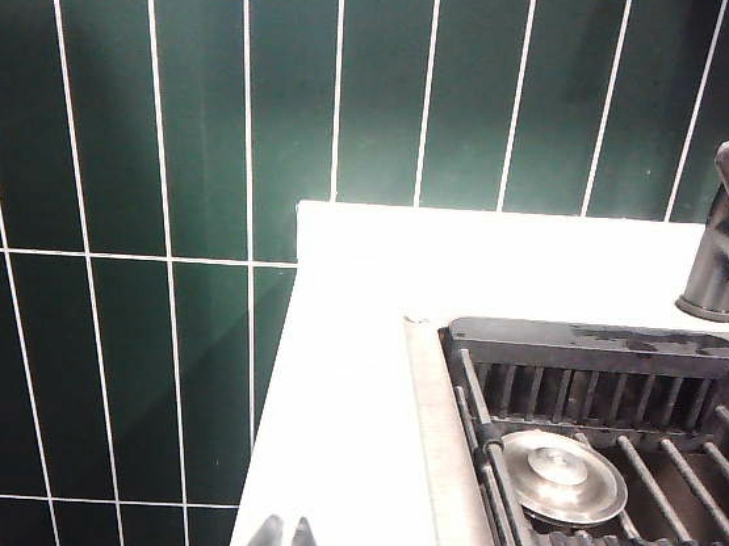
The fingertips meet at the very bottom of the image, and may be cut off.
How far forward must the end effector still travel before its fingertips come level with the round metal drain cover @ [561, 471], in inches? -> Approx. 8.5 inches.
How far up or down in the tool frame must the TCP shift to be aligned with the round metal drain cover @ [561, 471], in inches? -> It's 8.0 inches down in the gripper's frame.
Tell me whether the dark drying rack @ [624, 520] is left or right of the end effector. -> My answer: right.
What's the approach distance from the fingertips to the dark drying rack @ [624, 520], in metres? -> I'd say 0.191 metres.
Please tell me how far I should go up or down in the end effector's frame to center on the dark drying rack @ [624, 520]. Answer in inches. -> It's 8.5 inches down.
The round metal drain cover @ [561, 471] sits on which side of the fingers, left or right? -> Right for the round metal drain cover @ [561, 471].
